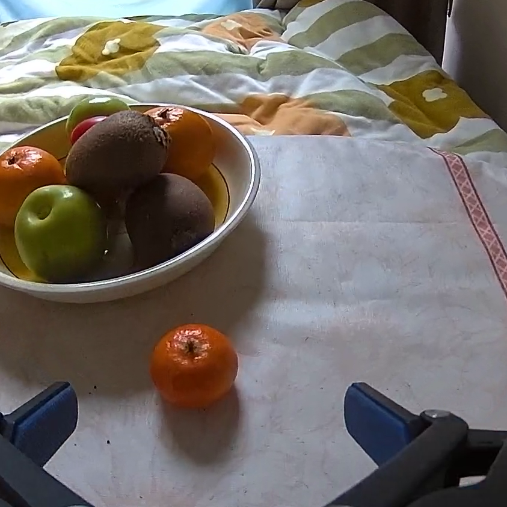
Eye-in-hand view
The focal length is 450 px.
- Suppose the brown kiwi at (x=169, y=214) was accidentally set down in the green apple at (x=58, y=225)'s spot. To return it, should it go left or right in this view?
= right
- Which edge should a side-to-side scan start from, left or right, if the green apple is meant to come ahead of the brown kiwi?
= left
